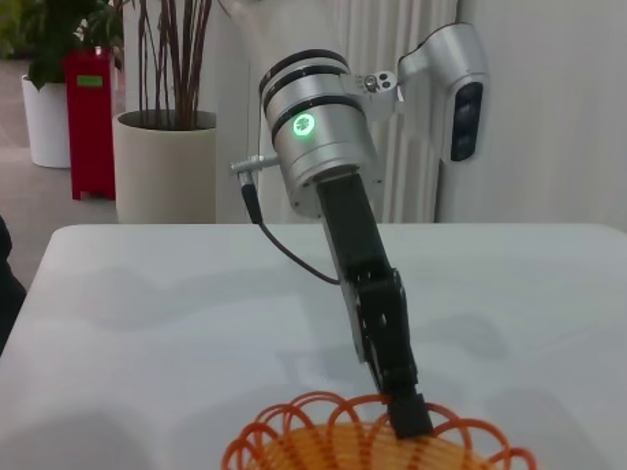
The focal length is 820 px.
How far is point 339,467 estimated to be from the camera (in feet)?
1.318

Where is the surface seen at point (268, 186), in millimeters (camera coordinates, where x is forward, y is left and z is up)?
(2092, 114, 123)

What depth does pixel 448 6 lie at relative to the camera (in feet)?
6.156

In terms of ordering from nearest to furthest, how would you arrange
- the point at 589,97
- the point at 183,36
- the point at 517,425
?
the point at 517,425, the point at 589,97, the point at 183,36

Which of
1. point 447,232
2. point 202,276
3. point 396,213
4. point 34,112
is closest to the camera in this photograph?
point 202,276

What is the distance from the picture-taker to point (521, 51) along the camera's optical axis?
1.529m

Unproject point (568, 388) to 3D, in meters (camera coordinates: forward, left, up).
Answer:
(0.554, -0.168, -0.102)

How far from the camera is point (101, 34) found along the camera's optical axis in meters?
3.716

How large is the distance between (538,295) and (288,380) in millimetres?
261

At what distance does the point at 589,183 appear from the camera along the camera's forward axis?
4.089ft

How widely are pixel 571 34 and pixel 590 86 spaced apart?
115 mm

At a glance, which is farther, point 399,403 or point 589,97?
point 589,97

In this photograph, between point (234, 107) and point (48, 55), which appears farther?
point (48, 55)

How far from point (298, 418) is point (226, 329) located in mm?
139

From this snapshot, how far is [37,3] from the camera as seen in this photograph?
3583 mm

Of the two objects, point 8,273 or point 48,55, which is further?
point 48,55

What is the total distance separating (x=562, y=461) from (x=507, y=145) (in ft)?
3.905

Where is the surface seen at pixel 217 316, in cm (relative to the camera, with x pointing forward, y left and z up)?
(63.8, 7.4, -6.3)

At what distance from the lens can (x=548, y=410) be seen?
526 millimetres

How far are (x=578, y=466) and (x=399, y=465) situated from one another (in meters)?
0.128

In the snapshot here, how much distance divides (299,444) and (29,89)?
11.323 ft

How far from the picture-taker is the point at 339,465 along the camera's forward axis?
40.3cm

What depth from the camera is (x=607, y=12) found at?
3.949ft
